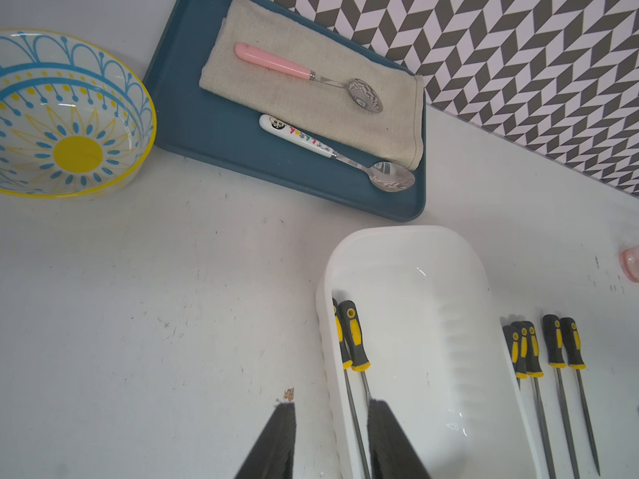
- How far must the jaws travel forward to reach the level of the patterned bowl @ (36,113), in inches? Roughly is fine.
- approximately 8 in
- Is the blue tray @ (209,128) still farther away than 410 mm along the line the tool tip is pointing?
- no
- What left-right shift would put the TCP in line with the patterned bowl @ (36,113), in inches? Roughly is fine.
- 9 in to the left
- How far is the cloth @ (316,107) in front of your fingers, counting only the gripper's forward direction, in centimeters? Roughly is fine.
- approximately 30 cm
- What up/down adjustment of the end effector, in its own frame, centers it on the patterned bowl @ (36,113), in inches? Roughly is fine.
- 3 in up
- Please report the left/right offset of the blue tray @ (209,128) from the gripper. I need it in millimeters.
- 109 mm to the left
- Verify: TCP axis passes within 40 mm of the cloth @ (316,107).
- no
